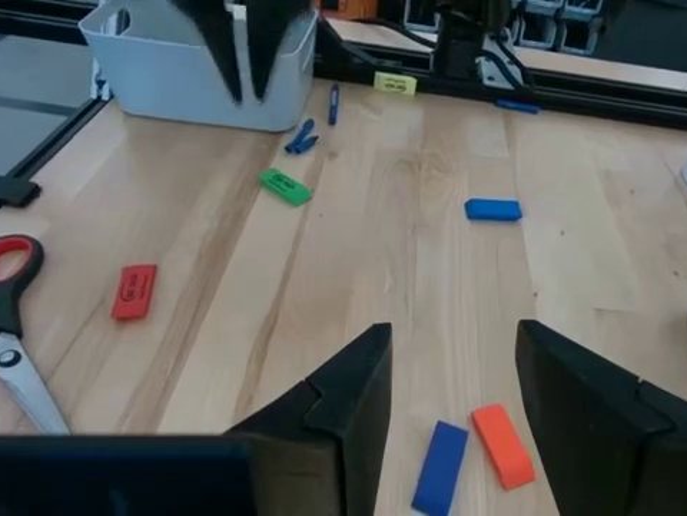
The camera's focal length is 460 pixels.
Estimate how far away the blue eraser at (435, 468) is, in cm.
25.7
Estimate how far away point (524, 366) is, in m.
0.098
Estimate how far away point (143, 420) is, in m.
0.259
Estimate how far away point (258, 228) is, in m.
0.373
